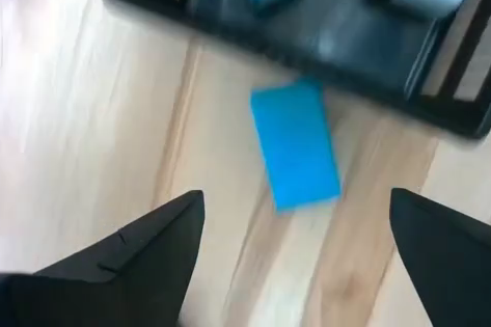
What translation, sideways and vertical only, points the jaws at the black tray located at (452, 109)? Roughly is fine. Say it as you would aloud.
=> right by seven centimetres, up by two centimetres
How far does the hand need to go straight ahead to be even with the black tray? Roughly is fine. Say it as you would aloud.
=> four centimetres
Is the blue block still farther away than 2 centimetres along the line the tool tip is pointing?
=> yes
